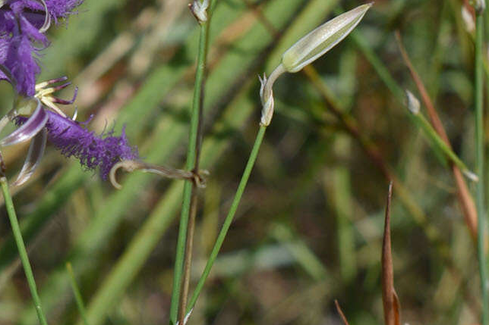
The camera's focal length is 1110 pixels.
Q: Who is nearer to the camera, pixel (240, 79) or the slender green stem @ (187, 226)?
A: The slender green stem @ (187, 226)
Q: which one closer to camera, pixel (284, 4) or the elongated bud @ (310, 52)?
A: The elongated bud @ (310, 52)
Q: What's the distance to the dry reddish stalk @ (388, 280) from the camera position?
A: 16cm
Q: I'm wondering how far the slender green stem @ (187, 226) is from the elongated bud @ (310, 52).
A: 3cm
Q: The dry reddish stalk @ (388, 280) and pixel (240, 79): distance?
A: 6cm
